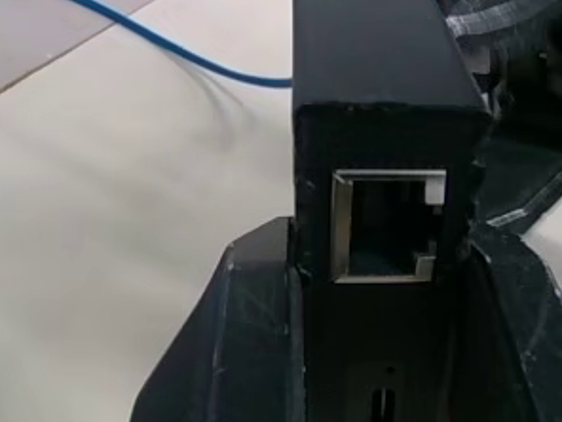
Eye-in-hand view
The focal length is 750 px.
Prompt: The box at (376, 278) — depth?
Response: 8.2 cm.

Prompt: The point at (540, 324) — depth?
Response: 7.1 cm.

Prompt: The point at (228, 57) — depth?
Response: 45.9 cm.

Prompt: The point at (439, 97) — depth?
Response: 7.5 cm.

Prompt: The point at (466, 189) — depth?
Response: 7.8 cm.

